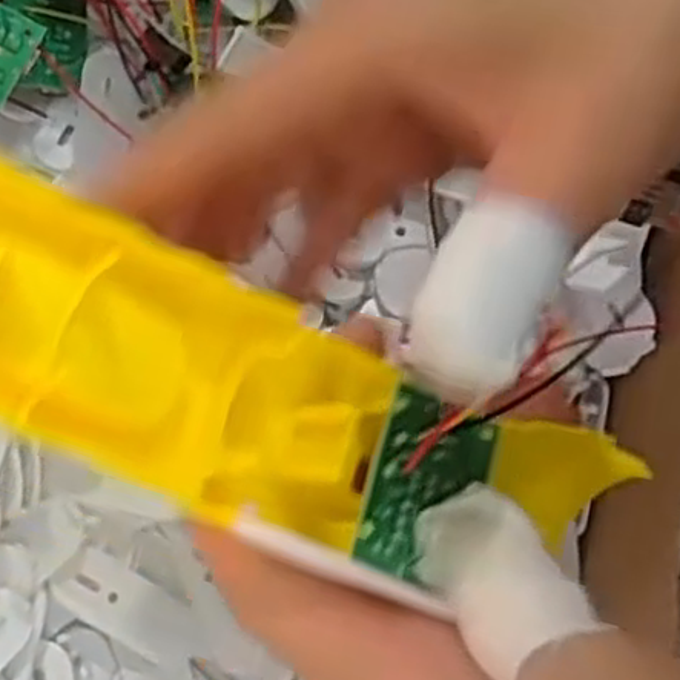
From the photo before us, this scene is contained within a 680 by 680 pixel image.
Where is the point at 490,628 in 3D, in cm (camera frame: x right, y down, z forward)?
(2.4, 4.8, 18.2)

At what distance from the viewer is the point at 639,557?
0.294 m

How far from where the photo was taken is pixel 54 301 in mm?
179

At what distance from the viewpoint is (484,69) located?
19.3cm

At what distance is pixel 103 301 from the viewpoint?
18.5cm

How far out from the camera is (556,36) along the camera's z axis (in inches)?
7.44

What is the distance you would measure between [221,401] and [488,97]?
79 mm

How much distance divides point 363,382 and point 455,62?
0.219 feet

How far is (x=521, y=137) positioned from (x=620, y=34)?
2.7cm

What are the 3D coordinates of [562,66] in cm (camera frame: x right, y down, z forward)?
(4.0, -5.1, 18.8)

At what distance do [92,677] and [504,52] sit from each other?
23.1 centimetres

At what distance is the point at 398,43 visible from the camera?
0.193m

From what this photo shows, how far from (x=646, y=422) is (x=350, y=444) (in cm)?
13.2

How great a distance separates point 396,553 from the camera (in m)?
0.196

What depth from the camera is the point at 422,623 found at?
19.2cm

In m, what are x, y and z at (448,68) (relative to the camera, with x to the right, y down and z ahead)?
(0.021, -0.053, 0.193)

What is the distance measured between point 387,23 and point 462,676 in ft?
0.393

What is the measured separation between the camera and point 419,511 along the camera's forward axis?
0.200 m
